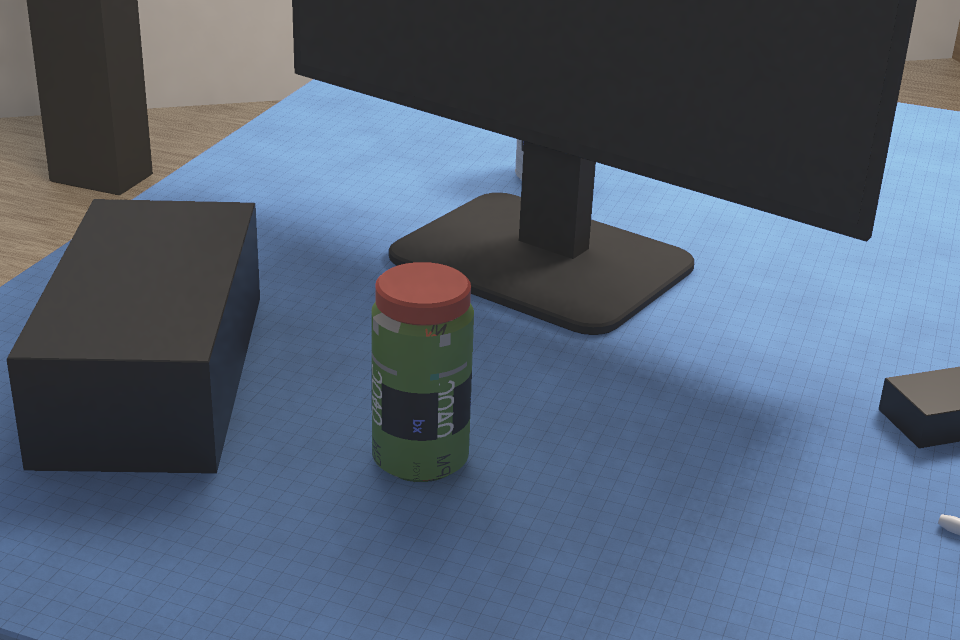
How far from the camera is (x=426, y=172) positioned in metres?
1.321

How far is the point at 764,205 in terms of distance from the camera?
1009 mm

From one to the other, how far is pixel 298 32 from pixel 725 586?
2.163 feet

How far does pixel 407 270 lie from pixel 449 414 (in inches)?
3.67

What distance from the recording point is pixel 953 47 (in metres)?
4.052

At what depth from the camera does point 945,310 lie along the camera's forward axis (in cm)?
111.0

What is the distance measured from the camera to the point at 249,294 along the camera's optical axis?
3.351ft

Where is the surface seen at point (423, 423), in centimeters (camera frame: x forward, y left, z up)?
(85.1, 3.5, -6.4)

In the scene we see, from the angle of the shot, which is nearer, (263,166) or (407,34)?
(407,34)

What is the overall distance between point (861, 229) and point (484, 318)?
0.291 metres

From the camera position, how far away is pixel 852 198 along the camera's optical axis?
0.965 meters

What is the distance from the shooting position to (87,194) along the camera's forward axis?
300.8cm

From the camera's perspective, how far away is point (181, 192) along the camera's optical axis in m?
1.260

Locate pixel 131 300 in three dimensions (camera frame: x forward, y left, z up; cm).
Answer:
(90.4, 22.9, 1.3)

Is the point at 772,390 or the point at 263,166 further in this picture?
the point at 263,166

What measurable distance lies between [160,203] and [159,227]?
1.67 inches

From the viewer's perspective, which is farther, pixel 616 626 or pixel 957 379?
pixel 957 379
